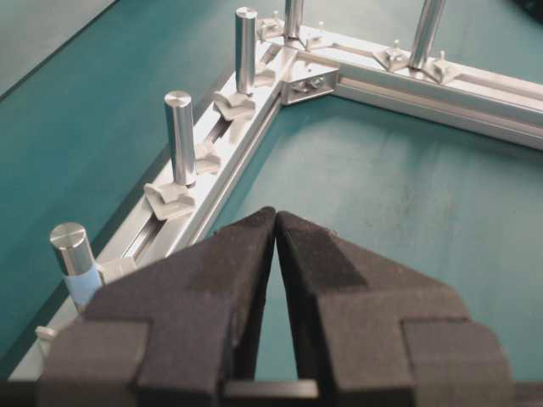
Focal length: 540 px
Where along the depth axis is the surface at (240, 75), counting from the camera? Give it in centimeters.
Approx. 31.0 centimeters.

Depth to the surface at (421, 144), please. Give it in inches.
Approx. 13.7 inches.

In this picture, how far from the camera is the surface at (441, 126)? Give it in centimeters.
Approx. 36.0 centimeters.

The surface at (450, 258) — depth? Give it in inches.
Approx. 11.3 inches.

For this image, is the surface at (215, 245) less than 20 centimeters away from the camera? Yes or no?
Yes.

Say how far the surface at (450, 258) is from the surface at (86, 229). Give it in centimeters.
Approx. 19.3 centimeters.

